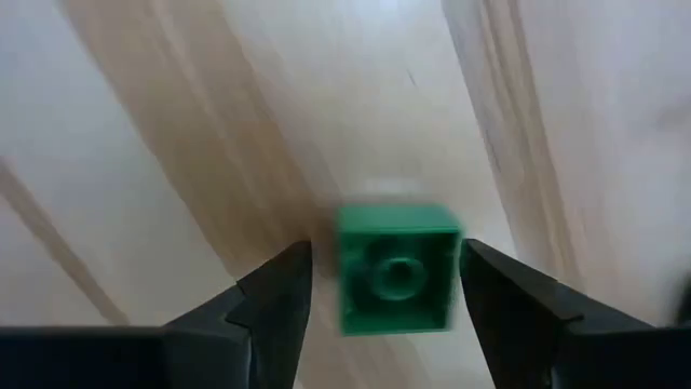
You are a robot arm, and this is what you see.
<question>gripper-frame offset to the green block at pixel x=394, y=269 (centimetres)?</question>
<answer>right by 0.3, then down by 0.5, then forward by 0.1</answer>
